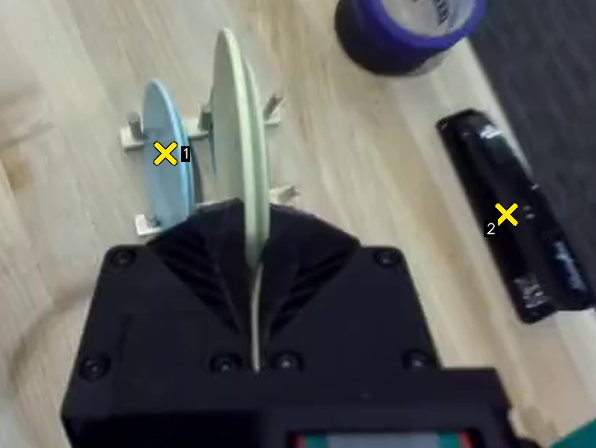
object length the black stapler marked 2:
16.9cm
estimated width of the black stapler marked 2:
5.7cm
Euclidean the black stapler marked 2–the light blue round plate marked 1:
27.6cm
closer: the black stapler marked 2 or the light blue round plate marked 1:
the light blue round plate
